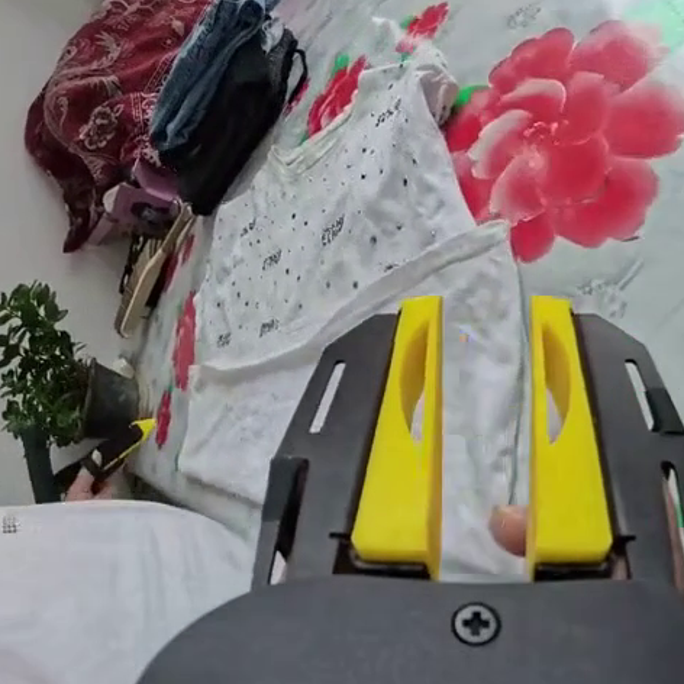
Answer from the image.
Camera distance of the spot at (341,13)? Answer: The depth is 61.9cm.
Distance, the spot at (616,203) to the spot at (341,13)? Answer: Just about 70.8cm.
The spot at (616,203) or the spot at (368,57), which one's closer? Answer: Should be the spot at (616,203).
What's the distance from my viewpoint to the spot at (299,180)? Answer: Maybe 53.2cm.
Need to know how much deeper the spot at (112,415) is than the spot at (364,345). Answer: 91.8cm more distance.
Check: the spot at (484,376) nearer than 10cm to camera? True or false? Answer: false
The spot at (112,415) to the spot at (299,180), how far? Answer: I get 84.1cm.
